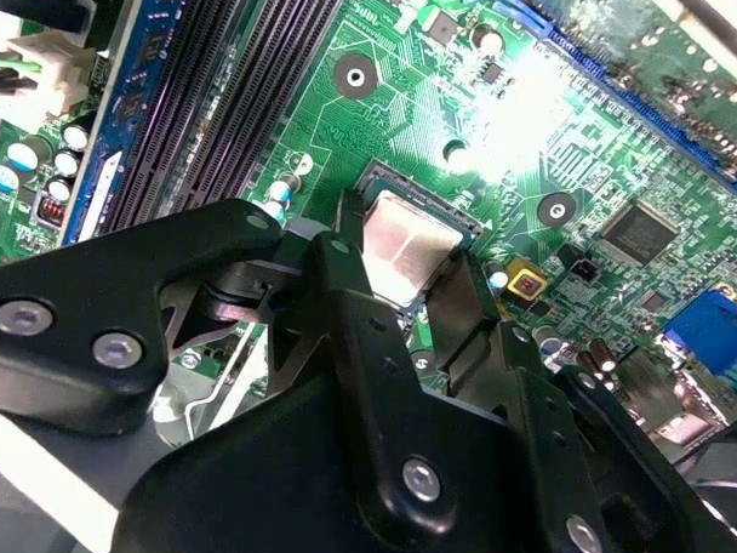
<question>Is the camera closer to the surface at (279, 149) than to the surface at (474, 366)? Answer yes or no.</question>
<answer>no</answer>
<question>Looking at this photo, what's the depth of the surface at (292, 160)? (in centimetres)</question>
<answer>14.3</answer>
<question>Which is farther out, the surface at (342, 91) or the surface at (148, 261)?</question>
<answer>surface at (342, 91)</answer>
